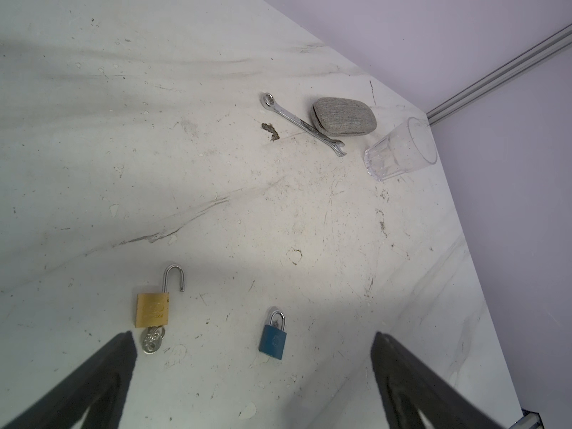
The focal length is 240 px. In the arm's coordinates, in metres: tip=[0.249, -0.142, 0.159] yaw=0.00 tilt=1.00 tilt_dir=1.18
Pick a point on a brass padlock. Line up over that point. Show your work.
Brass padlock: pixel (152, 310)
Where the gripper would land: (167, 339)
Offset right in the image ≈ -0.018 m
Offset up in the image ≈ 0.020 m
Image right, in the arm's axes = (cos(yaw), sin(yaw)) = (cos(0.00), sin(0.00)) = (1.000, 0.000)
Image up, in the arm's axes = (-sin(yaw), cos(yaw)) = (0.000, 1.000)
Move = offset right × image right + offset up × image up = -0.018 × (1.000, 0.000) + 0.020 × (0.000, 1.000) = (-0.018, 0.020) m
Goal = tip + move = (0.249, -0.142) + (-0.018, 0.020) = (0.231, -0.122) m
Length of the move = √((-0.018)² + 0.020²) = 0.027 m
Already lined up (within 0.02 m)? 0.027 ≥ 0.02, so no
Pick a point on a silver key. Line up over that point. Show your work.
Silver key: pixel (152, 340)
Where the gripper would land: (167, 339)
Offset right in the image ≈ -0.012 m
Offset up in the image ≈ 0.000 m
Image right, in the arm's axes = (cos(yaw), sin(yaw)) = (cos(0.00), sin(0.00)) = (1.000, 0.000)
Image up, in the arm's axes = (-sin(yaw), cos(yaw)) = (0.000, 1.000)
Move = offset right × image right + offset up × image up = -0.012 × (1.000, 0.000) + 0.000 × (0.000, 1.000) = (-0.012, 0.000) m
Goal = tip + move = (0.249, -0.142) + (-0.012, 0.000) = (0.237, -0.142) m
Length of the move = √((-0.012)² + 0.000²) = 0.012 m
Already lined up (within 0.02 m)? 0.012 < 0.02, so yes
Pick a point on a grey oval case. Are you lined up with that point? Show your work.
Grey oval case: pixel (345, 115)
Where the gripper would land: (167, 339)
Offset right in the image ≈ 0.230 m
Offset up in the image ≈ 0.305 m
Image right, in the arm's axes = (cos(yaw), sin(yaw)) = (cos(0.00), sin(0.00)) = (1.000, 0.000)
Image up, in the arm's axes = (-sin(yaw), cos(yaw)) = (0.000, 1.000)
Move = offset right × image right + offset up × image up = 0.230 × (1.000, 0.000) + 0.305 × (0.000, 1.000) = (0.230, 0.305) m
Goal = tip + move = (0.249, -0.142) + (0.230, 0.305) = (0.479, 0.163) m
Length of the move = √(0.230² + 0.305²) = 0.382 m
Lined up (within 0.02 m)? 0.382 ≥ 0.02, so no
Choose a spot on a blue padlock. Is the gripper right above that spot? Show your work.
Blue padlock: pixel (273, 340)
Where the gripper would land: (167, 339)
Offset right in the image ≈ 0.101 m
Offset up in the image ≈ -0.004 m
Image right, in the arm's axes = (cos(yaw), sin(yaw)) = (cos(0.00), sin(0.00)) = (1.000, 0.000)
Image up, in the arm's axes = (-sin(yaw), cos(yaw)) = (0.000, 1.000)
Move = offset right × image right + offset up × image up = 0.101 × (1.000, 0.000) + (-0.004) × (0.000, 1.000) = (0.101, -0.004) m
Goal = tip + move = (0.249, -0.142) + (0.101, -0.004) = (0.350, -0.146) m
Length of the move = √(0.101² + (-0.004)²) = 0.101 m
Lined up (within 0.02 m)? 0.101 ≥ 0.02, so no
